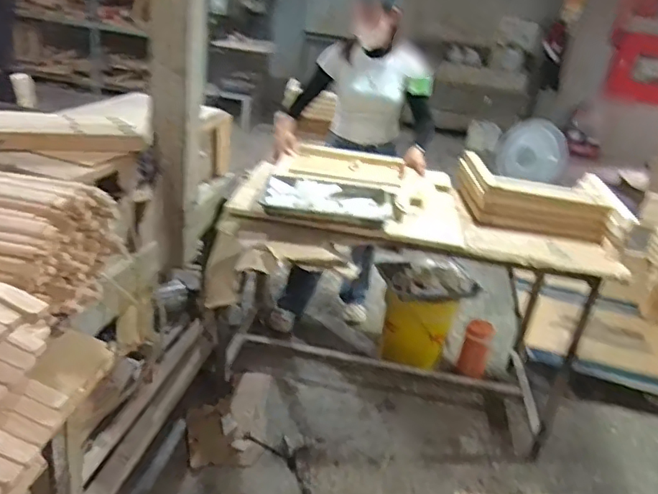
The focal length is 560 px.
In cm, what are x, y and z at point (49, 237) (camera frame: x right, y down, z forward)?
(-46.5, -1.6, 93.7)

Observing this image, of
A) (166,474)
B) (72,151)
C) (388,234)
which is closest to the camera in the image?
(72,151)

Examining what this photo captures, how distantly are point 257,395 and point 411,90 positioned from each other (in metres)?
1.299

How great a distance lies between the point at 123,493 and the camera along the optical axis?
163.6cm

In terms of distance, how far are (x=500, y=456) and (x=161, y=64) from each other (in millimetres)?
1679

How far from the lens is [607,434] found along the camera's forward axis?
223.1 centimetres

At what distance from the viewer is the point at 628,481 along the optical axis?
2.073m

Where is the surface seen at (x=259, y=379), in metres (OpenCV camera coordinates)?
(-0.268, 0.512, 2.172)

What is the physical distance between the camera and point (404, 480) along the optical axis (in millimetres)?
1840

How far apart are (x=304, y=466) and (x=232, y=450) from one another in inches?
9.97

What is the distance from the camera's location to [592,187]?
2028mm

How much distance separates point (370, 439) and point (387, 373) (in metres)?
0.324

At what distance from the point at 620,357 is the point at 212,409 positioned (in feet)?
6.021

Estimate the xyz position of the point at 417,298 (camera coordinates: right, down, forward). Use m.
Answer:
(0.355, 0.205, 2.246)

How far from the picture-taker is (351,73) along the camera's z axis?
7.041 ft

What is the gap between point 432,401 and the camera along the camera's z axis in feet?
7.237

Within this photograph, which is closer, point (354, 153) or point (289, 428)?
point (289, 428)

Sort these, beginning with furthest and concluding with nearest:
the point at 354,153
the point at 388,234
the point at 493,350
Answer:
the point at 493,350
the point at 354,153
the point at 388,234

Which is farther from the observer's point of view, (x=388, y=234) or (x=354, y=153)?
(x=354, y=153)

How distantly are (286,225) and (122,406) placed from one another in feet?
2.273

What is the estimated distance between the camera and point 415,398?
86.92 inches

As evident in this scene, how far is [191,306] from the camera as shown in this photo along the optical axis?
2194 mm

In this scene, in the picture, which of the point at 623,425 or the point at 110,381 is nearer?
the point at 110,381
